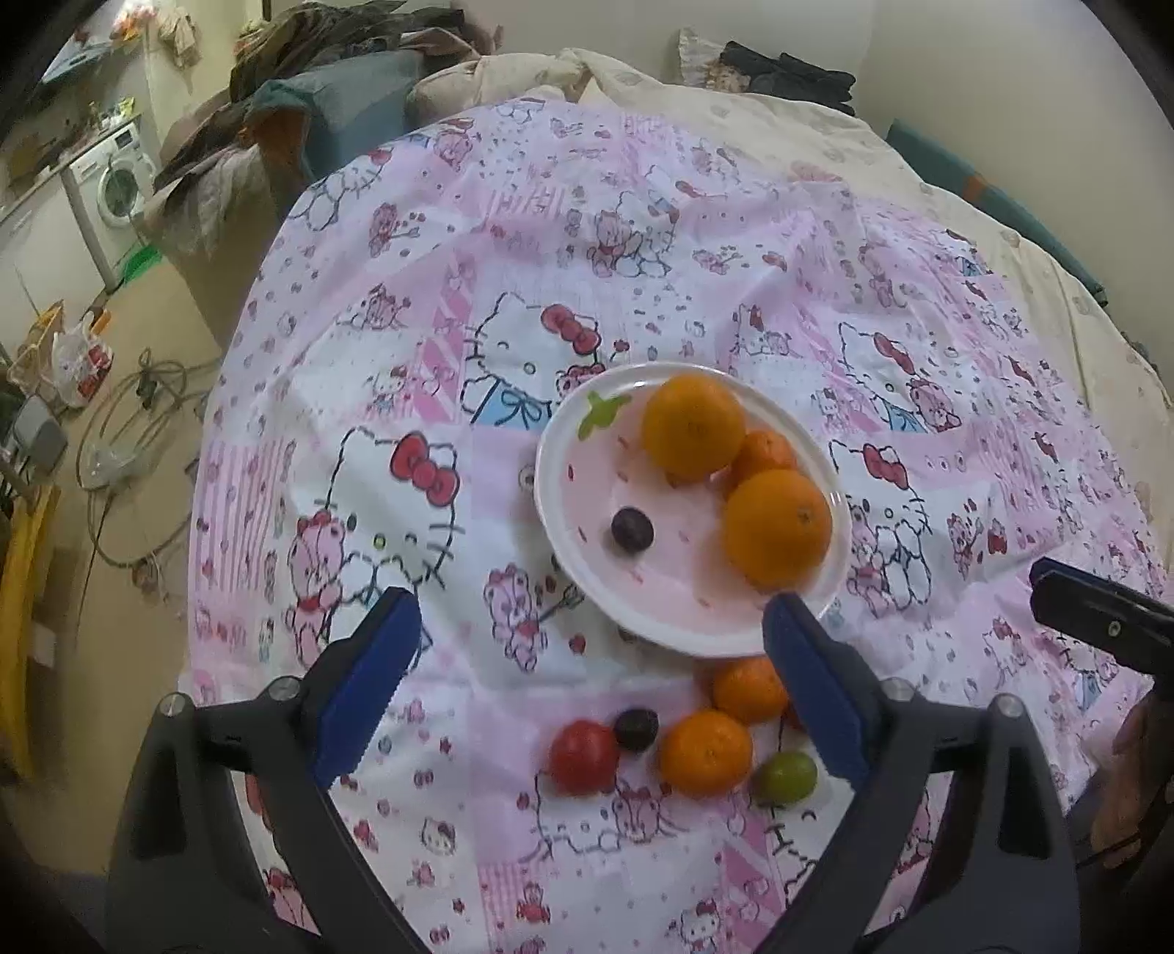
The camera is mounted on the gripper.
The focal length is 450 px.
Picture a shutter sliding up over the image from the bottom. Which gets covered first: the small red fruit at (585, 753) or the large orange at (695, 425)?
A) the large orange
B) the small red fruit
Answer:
B) the small red fruit
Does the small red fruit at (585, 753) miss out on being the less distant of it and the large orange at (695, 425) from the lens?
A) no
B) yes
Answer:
A) no
